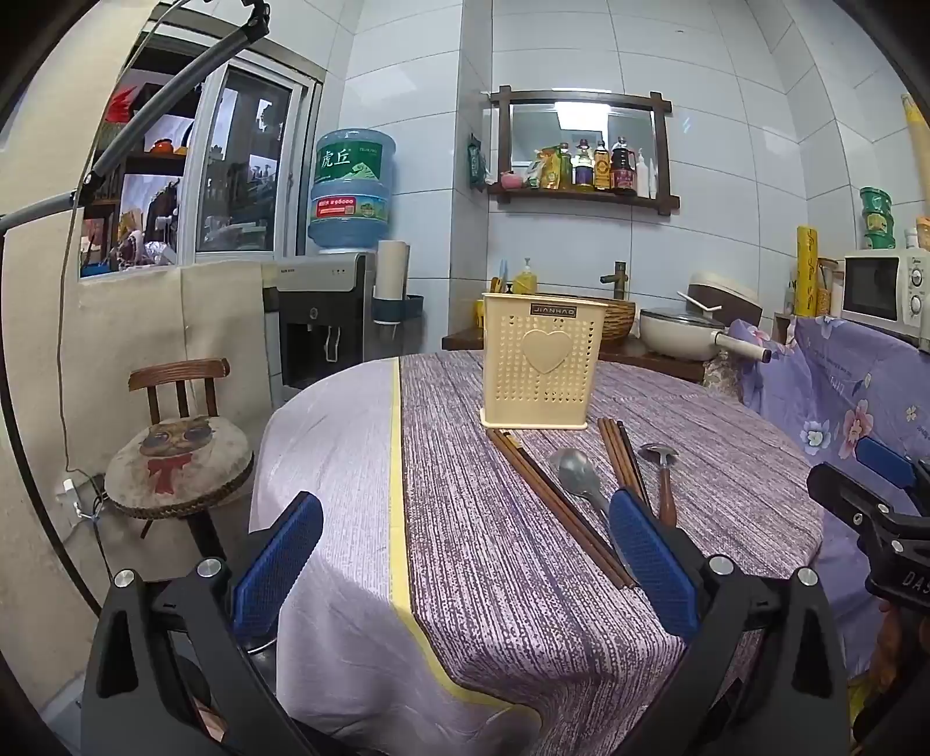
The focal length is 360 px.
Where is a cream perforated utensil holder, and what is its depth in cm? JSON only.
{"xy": [540, 342], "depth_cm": 38.9}
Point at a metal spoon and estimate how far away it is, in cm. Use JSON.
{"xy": [576, 473], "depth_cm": 29.4}
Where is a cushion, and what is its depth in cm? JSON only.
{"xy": [182, 466], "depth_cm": 44.1}
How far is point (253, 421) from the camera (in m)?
0.970
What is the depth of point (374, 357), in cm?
101.8
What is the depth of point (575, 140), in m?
1.162
